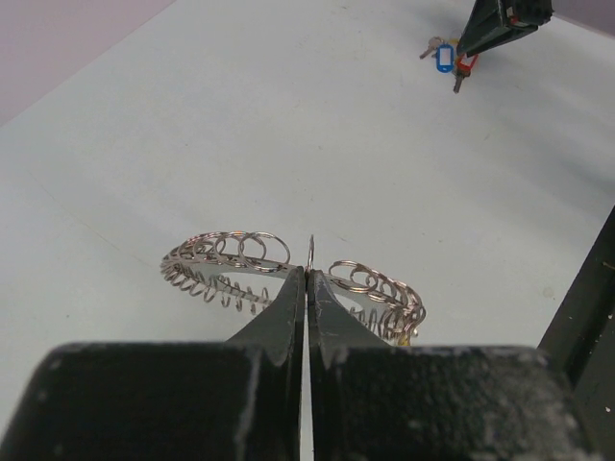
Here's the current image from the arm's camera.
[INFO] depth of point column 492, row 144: 0.479 m
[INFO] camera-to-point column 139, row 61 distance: 0.559 m
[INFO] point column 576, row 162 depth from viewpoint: 0.463 m
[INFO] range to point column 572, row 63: 0.533 m
